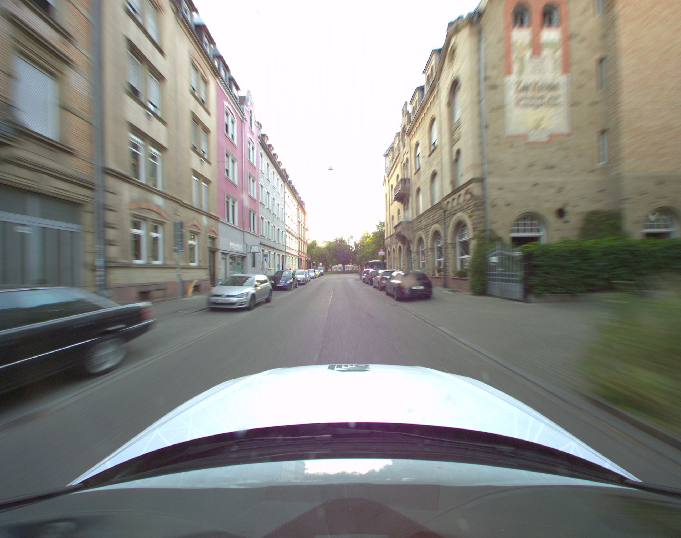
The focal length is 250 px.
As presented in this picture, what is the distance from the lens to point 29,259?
709 cm

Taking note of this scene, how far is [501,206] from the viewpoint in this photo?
12037 mm

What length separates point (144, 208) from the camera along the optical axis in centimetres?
1093

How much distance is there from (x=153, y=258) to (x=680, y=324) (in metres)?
15.4

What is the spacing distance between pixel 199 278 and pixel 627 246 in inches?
774

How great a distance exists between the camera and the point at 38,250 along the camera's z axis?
7303mm

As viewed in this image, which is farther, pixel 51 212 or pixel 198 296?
pixel 198 296

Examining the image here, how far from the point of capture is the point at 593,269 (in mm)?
8727

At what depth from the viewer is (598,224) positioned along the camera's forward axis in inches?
473

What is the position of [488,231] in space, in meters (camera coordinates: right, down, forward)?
(6.71, -1.67, 11.93)

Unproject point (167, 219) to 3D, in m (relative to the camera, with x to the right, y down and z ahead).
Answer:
(-8.58, -2.29, 12.29)

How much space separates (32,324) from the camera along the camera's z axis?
3.07 meters

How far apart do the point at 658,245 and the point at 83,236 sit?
19.7 meters

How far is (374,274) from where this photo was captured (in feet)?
78.7

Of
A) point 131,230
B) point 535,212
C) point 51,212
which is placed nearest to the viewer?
point 51,212

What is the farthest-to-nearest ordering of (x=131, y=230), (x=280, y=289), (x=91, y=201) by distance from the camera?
(x=280, y=289) > (x=131, y=230) > (x=91, y=201)

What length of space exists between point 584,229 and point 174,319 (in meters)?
17.6

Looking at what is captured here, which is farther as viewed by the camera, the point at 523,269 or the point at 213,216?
the point at 213,216

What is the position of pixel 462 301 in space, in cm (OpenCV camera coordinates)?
(488, 138, 1064)

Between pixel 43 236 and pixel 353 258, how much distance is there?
237 feet

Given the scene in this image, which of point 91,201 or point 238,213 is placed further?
point 238,213

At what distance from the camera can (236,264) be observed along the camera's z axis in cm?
2102

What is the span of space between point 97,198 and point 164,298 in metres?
4.87
